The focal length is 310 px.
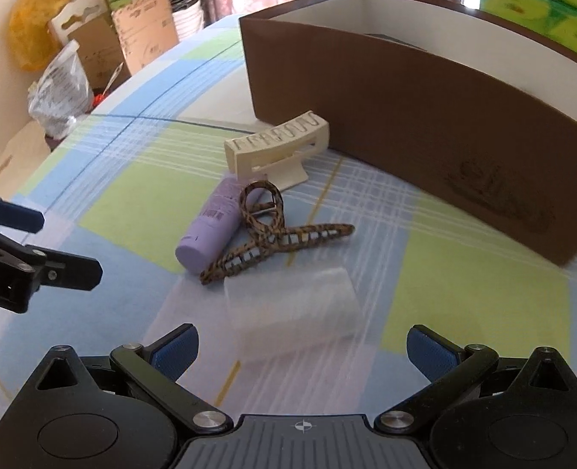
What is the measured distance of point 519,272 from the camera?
200 mm

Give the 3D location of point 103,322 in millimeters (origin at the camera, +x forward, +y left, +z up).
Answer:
(208, 142, -65)

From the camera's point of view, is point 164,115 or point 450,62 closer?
point 450,62

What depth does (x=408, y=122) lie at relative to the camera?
221mm

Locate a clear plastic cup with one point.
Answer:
[291,301]

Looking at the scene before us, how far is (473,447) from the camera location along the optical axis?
4.1cm

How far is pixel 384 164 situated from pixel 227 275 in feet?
0.54

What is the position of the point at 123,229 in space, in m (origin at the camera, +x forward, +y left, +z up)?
(0.264, 0.150, 0.006)

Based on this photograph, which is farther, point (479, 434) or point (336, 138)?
point (336, 138)

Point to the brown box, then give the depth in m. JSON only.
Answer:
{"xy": [432, 134], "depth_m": 0.213}

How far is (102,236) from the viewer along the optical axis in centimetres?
26.2

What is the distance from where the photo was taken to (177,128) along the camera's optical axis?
0.35 metres

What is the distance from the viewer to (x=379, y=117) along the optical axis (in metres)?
0.24

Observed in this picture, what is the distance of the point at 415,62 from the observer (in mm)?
181

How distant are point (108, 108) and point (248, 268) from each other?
399mm

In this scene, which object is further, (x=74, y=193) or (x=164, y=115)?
(x=164, y=115)

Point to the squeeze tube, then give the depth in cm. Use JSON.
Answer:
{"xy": [213, 228], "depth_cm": 21.9}

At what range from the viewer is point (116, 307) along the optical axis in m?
0.22

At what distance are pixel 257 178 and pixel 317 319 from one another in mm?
124

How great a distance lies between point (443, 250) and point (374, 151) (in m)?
0.10
